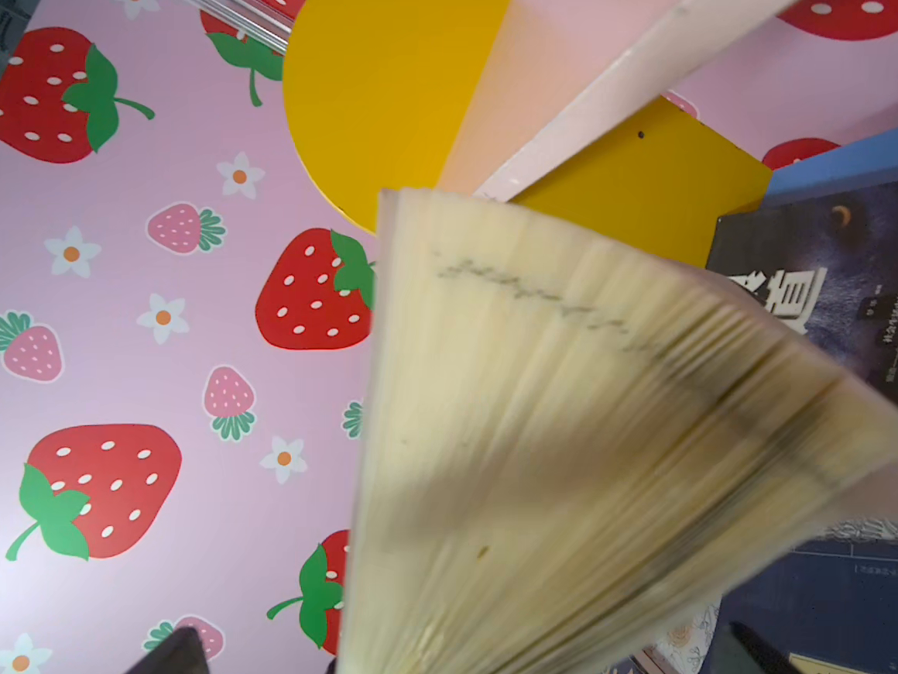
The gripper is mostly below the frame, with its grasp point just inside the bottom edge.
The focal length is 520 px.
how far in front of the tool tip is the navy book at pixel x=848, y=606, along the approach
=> 21.1cm
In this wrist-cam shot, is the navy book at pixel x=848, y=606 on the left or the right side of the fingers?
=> right
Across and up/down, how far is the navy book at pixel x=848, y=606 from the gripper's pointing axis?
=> right by 30.0cm, then down by 24.8cm
